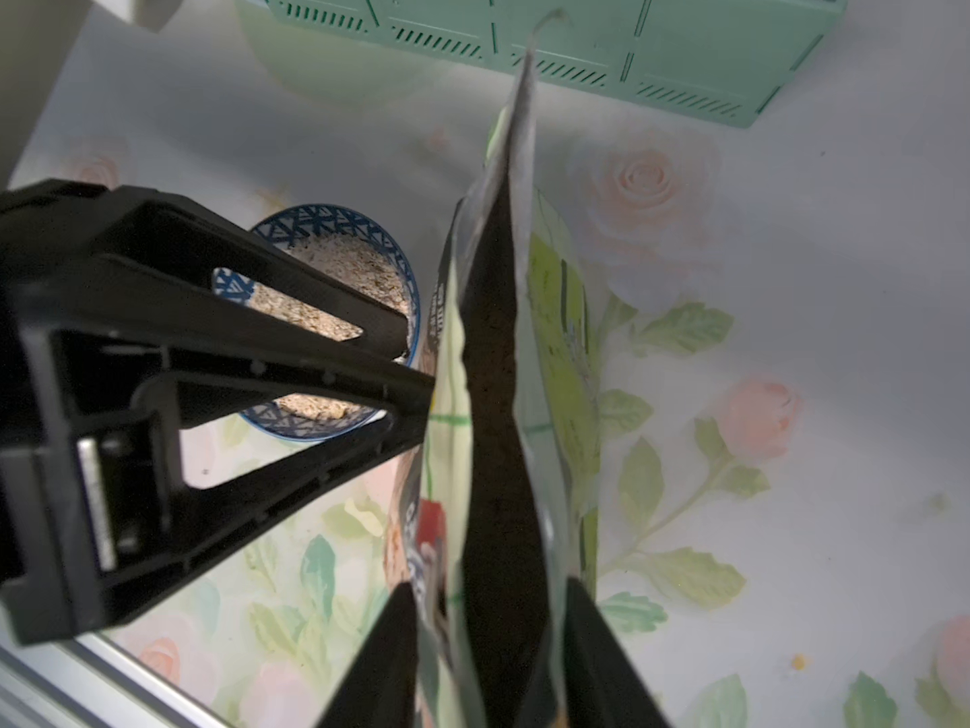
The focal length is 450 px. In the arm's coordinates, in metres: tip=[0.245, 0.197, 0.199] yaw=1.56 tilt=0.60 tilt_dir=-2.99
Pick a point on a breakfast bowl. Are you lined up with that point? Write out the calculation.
Breakfast bowl: at (330, 219)
Spot straight below the gripper: (479, 597)
Offset right in the picture ~ -0.101 m
Offset up in the picture ~ 0.133 m
Picture right, in the arm's axes = (cos(yaw), sin(yaw)) = (cos(1.56), sin(1.56)) = (0.011, 1.000)
Picture up, in the arm's axes = (-sin(yaw), cos(yaw)) = (-1.000, 0.011)
Move = offset right * picture right + offset up * picture up = -0.101 * (0.011, 1.000) + 0.133 * (-1.000, 0.011) = (-0.134, -0.100) m
Goal = tip + move = (0.245, 0.197) + (-0.134, -0.100) = (0.111, 0.097) m
Distance to move = sqrt((-0.134)**2 + (-0.100)**2) = 0.167 m
Lined up (within 0.02 m)? 0.167 >= 0.02, so no
